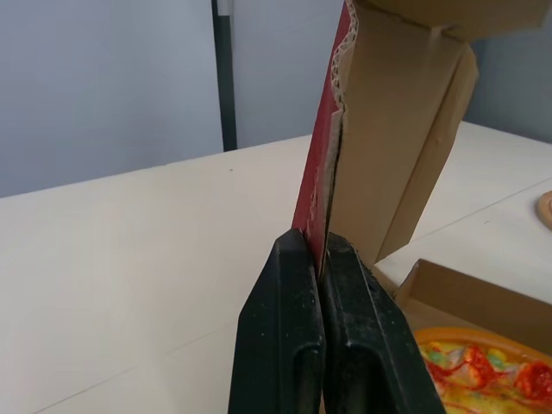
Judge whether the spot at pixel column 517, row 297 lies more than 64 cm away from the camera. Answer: No.
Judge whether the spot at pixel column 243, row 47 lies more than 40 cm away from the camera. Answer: Yes.
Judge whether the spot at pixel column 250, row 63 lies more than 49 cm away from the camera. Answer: Yes.
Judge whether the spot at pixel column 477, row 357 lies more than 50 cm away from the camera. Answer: No.
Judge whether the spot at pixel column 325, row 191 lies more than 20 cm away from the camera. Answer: No.
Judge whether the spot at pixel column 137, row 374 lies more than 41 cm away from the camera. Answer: No.
